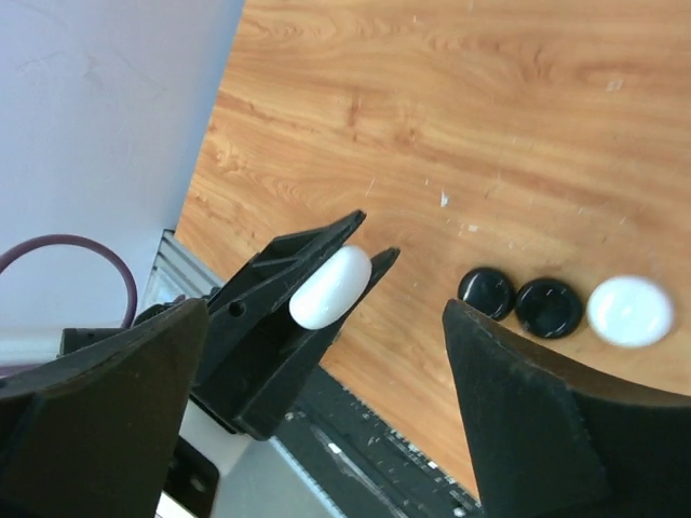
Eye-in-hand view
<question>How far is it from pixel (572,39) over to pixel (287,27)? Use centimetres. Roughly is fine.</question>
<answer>40 cm</answer>
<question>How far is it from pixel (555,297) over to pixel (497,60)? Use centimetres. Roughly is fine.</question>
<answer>22 cm</answer>
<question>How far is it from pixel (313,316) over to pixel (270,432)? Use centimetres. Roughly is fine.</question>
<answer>7 cm</answer>
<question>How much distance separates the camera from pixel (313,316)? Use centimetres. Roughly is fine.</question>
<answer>20 cm</answer>
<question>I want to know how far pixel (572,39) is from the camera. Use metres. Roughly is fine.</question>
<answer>0.34 m</answer>
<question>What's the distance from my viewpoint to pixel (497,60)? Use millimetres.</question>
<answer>383 mm</answer>
